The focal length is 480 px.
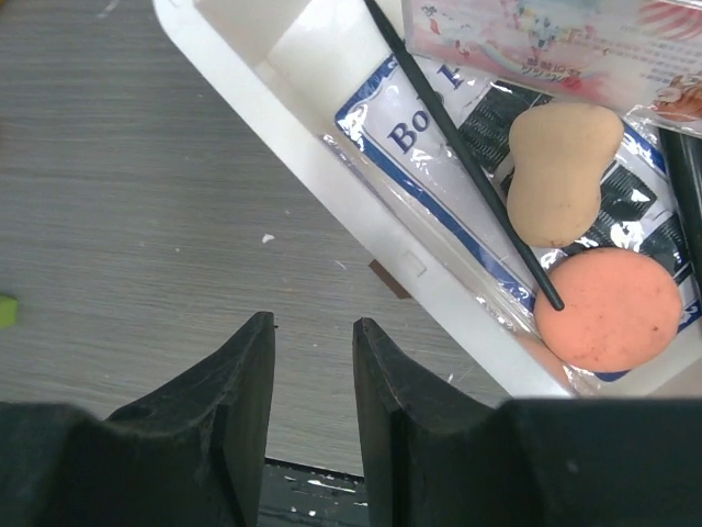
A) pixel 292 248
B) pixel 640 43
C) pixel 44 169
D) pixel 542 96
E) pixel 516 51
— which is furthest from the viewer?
pixel 44 169

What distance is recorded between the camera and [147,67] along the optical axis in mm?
393

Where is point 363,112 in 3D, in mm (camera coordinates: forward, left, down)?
(211, -5, -66)

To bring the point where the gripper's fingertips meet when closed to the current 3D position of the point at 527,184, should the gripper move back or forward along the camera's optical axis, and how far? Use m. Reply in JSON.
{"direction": "forward", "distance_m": 0.032}

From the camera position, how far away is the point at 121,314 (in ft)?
1.370

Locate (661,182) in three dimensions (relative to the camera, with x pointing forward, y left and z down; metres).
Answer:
(0.195, -0.123, -0.032)

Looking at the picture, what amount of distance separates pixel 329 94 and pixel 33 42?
0.356m

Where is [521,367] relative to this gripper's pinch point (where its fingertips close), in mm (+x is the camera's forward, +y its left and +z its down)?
(4, -66, 13)

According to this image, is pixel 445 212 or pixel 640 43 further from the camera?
pixel 445 212

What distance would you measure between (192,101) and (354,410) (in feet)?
0.952

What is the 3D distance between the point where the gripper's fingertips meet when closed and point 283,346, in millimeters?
257

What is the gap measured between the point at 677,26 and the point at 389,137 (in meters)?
0.105

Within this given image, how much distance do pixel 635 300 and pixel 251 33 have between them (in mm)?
187

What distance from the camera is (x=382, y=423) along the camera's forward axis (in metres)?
0.078

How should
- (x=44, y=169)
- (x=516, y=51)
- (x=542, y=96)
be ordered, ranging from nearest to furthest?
(x=516, y=51) < (x=542, y=96) < (x=44, y=169)

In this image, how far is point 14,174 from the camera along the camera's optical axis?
0.421 meters

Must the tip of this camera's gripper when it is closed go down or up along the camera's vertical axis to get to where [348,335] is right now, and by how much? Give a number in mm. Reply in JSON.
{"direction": "down", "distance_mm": 39}

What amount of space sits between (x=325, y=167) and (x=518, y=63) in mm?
82

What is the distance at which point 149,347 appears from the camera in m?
0.416

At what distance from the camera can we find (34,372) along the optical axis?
43.7cm

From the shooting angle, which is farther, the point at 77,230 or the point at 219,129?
the point at 77,230

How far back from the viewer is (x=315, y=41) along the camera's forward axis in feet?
0.699

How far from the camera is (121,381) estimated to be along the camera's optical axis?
424 millimetres

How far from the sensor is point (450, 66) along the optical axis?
204 mm

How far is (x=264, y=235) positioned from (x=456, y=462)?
35.6cm

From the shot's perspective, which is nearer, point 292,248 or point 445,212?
point 445,212

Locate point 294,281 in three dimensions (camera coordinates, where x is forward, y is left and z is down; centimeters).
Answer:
(39.1, 4.7, 1.5)
